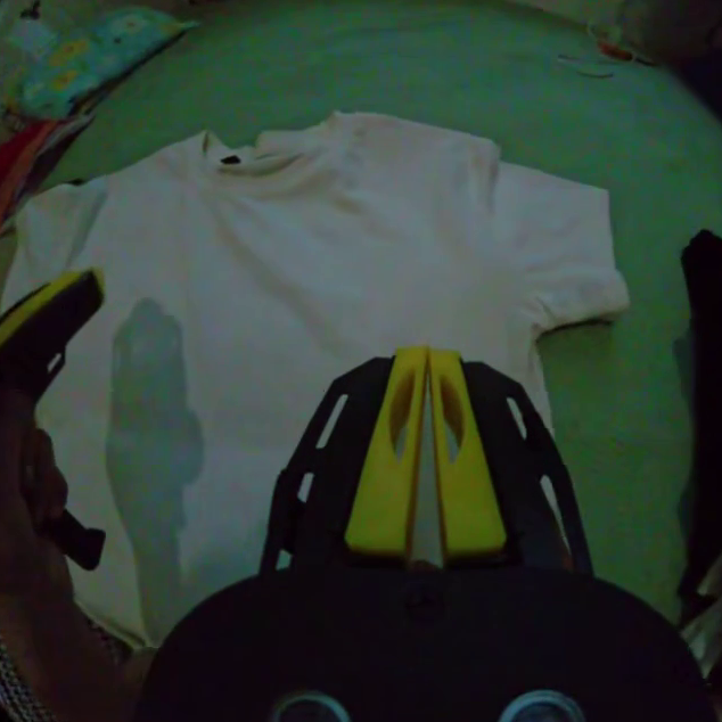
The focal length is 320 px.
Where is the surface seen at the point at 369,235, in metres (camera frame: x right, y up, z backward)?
(0.006, 0.141, -0.346)

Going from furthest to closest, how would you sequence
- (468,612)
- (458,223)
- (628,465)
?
(458,223) > (628,465) > (468,612)

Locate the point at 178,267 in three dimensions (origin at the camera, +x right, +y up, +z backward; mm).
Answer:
(-235, 115, -371)

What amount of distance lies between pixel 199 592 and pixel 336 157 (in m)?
0.531

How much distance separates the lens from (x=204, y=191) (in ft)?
1.302

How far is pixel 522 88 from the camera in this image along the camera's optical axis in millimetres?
450

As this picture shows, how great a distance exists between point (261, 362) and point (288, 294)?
77mm

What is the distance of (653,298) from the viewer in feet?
0.914

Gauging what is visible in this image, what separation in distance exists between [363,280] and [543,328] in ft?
0.622

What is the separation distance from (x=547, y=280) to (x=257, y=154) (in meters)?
0.410

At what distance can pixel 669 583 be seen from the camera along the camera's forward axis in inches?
7.37

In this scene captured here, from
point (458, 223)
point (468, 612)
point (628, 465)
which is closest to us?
point (468, 612)

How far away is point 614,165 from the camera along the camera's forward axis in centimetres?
35.5

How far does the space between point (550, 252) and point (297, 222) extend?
300mm

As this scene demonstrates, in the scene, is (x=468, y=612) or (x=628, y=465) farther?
(x=628, y=465)

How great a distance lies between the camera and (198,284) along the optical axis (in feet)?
1.177

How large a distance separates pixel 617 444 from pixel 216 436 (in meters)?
0.409

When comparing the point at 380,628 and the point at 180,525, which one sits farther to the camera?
the point at 180,525

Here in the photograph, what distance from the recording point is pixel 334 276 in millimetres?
337

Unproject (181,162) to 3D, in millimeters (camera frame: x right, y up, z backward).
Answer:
(-302, 307, -425)

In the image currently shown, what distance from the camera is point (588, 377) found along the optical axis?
0.269 metres

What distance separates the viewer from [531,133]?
0.388 m

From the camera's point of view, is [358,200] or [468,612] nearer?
[468,612]
